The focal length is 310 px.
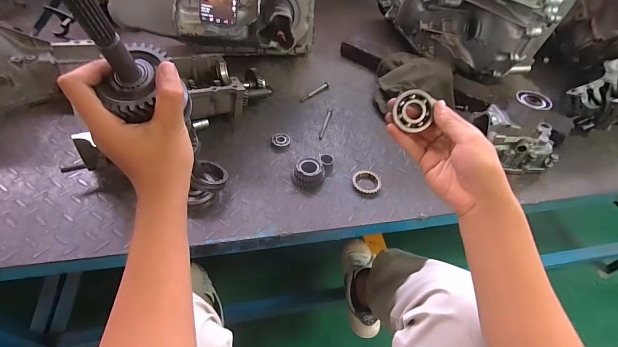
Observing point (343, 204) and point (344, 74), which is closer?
point (343, 204)

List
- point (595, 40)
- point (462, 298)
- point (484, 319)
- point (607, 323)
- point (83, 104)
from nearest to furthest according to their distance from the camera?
point (83, 104)
point (484, 319)
point (462, 298)
point (595, 40)
point (607, 323)

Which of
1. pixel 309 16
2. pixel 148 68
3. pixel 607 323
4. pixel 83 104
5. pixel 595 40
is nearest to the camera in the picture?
pixel 83 104

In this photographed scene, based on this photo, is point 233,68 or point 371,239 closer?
point 233,68

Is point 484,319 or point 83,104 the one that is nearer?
point 83,104

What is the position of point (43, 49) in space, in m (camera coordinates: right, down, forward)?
(-0.571, -0.266, 0.658)

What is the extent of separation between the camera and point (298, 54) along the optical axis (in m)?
0.88

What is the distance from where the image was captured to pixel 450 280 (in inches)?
16.97

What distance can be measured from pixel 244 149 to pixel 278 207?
0.507 feet

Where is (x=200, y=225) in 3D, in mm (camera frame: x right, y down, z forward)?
(-179, 86, 504)

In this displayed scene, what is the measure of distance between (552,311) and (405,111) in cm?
26.2

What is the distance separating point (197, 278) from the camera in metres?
0.62

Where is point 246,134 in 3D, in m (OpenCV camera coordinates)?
(-0.133, -0.082, 0.649)

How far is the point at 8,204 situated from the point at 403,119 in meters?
0.62

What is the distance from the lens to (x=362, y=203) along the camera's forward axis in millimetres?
560

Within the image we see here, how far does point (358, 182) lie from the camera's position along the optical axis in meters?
0.59

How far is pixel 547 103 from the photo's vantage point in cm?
58.6

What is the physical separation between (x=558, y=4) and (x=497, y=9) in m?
0.12

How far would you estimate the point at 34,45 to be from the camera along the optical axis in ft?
2.11

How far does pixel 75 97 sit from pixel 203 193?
0.912ft

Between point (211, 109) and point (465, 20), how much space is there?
2.318ft

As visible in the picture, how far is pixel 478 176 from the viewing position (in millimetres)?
335

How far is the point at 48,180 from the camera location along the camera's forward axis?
1.728ft
